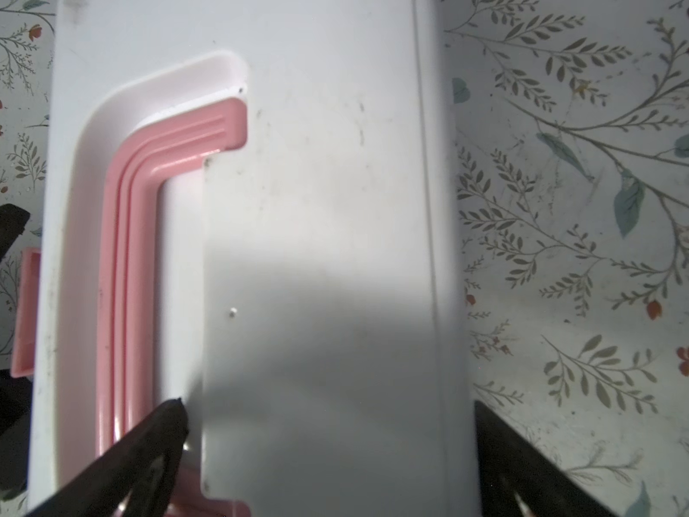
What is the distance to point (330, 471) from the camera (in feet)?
0.242

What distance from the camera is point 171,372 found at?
0.302 ft

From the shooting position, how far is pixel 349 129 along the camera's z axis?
0.081 metres

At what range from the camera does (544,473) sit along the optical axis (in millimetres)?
70

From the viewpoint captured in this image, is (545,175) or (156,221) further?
(545,175)

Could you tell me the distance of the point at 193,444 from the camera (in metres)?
0.088

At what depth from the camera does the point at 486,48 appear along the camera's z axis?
0.209 metres

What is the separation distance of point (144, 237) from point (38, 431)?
0.066 metres

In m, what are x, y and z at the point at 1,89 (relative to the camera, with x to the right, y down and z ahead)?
(-0.335, -0.155, 0.255)

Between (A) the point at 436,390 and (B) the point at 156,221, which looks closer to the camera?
(A) the point at 436,390

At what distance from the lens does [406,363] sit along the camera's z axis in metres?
0.074

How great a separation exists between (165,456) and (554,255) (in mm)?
224

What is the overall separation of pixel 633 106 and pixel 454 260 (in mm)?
217

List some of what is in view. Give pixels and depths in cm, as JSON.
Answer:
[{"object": "lid", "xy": [319, 224], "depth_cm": 8.0}]

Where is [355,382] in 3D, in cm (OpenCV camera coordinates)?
(0.3, 2.9, 7.5)

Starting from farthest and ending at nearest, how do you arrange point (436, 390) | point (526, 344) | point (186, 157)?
1. point (526, 344)
2. point (186, 157)
3. point (436, 390)

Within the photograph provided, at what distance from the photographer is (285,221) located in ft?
0.265

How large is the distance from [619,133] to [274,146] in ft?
0.756
